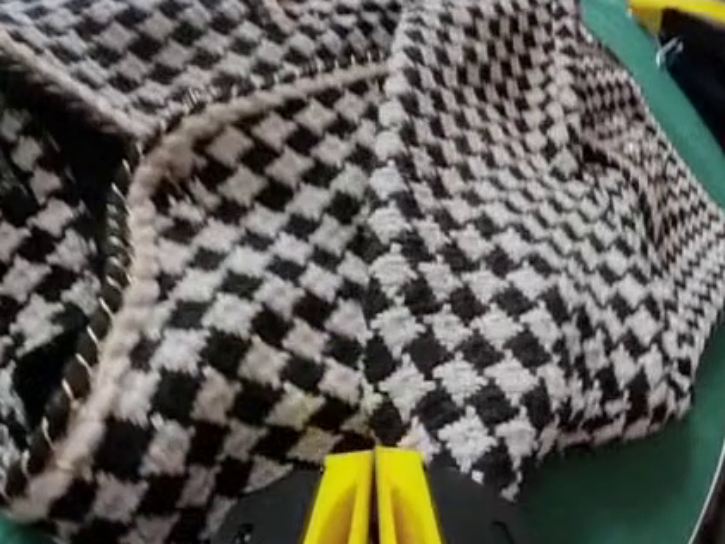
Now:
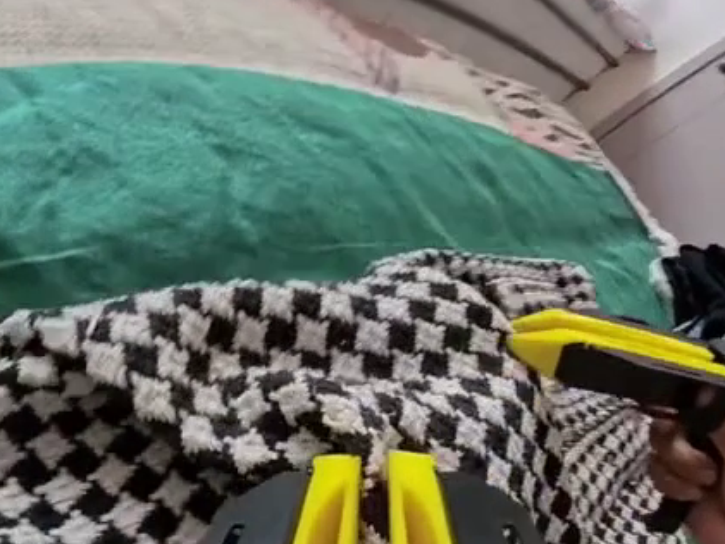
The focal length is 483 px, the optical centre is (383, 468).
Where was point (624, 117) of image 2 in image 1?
out of view
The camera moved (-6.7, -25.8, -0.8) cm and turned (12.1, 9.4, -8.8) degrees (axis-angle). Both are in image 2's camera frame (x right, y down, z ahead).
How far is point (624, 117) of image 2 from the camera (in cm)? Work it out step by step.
In image 1: out of view, so can't triangulate
Estimated depth ≈ 183.7 cm
